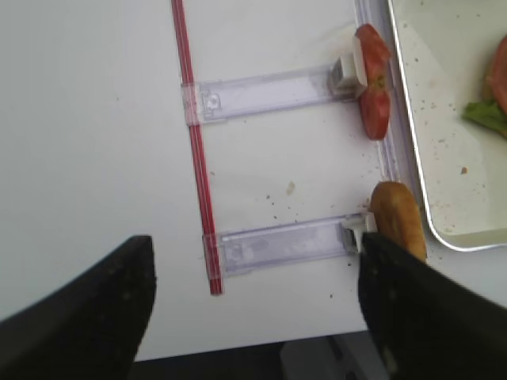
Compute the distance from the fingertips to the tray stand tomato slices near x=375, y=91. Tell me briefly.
22.0 cm in a straight line.
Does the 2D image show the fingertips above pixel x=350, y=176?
No.
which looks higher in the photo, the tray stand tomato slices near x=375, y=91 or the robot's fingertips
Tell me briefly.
In the photo, the tray stand tomato slices near x=375, y=91 appears higher than the robot's fingertips.
